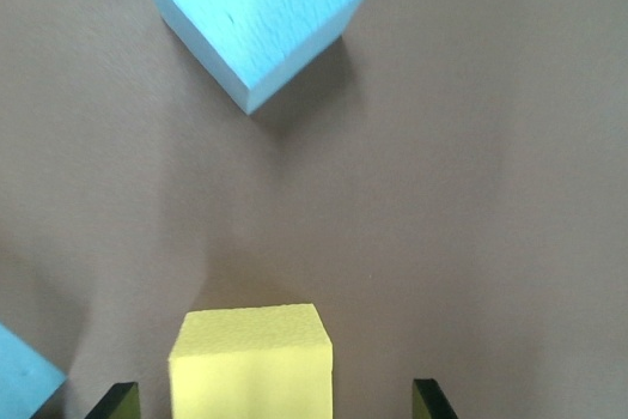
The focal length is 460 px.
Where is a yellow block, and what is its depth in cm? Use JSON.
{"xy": [251, 368], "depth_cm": 15.6}
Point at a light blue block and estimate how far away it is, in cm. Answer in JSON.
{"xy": [257, 1], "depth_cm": 15.4}
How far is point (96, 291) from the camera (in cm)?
21.2
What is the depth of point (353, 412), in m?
0.234
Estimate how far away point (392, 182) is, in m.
0.226
